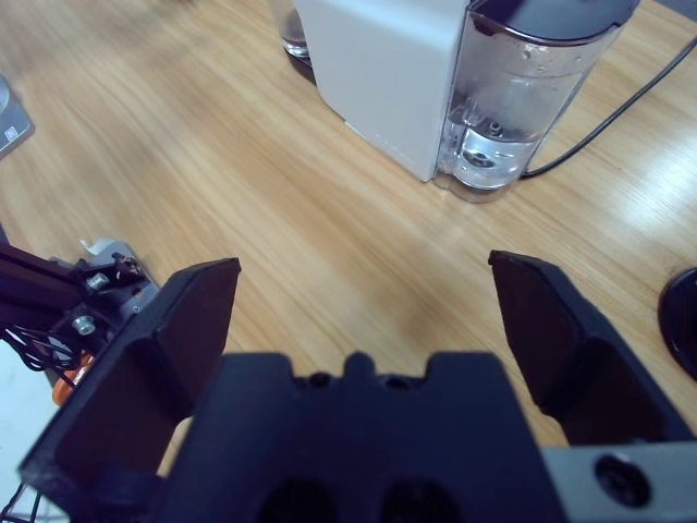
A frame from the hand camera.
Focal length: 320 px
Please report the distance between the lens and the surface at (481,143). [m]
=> Depth: 0.256 m.
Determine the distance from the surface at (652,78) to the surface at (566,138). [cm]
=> approx 14.4 cm
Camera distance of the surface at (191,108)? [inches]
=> I'd say 16.0 in.
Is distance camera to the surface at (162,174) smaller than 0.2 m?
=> no
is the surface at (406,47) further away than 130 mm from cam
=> yes
